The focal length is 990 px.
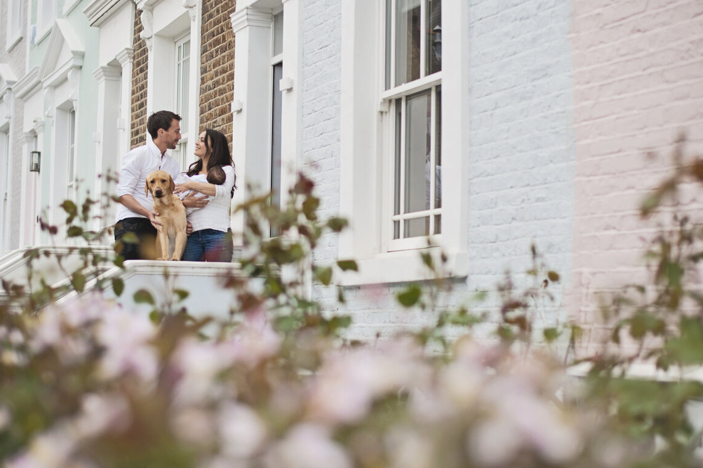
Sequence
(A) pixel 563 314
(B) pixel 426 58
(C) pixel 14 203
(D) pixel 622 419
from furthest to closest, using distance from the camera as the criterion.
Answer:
(C) pixel 14 203, (B) pixel 426 58, (A) pixel 563 314, (D) pixel 622 419

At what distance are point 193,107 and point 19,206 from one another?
8320mm

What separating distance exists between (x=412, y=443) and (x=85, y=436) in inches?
17.8

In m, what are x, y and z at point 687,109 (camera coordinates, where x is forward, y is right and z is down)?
(4.52, 1.54, -0.57)

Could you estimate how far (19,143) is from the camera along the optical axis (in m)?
17.2

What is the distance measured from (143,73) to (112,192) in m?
1.51

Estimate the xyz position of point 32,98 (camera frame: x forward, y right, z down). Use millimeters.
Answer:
(16384, -5300, -2257)

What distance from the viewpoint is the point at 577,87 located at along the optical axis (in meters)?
5.13

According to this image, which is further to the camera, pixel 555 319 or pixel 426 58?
pixel 426 58

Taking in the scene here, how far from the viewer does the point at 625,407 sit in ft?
7.64

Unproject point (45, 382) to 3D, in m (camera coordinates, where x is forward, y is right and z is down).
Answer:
(1.84, -0.57, 0.28)

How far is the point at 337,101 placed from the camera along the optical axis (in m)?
7.32

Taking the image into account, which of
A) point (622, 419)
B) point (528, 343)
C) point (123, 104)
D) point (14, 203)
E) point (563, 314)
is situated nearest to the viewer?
point (622, 419)

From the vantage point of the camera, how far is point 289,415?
129 cm

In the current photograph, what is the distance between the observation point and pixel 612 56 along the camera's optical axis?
4919 millimetres

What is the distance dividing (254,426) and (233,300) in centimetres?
251

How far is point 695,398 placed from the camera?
2.73 m

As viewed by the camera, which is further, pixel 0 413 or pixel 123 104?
pixel 123 104

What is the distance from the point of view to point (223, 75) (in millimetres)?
9223

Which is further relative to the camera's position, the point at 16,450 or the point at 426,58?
the point at 426,58

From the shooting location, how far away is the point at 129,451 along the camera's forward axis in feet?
3.88

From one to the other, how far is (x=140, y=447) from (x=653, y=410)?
1.47 meters

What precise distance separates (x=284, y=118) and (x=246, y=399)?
6.56 m
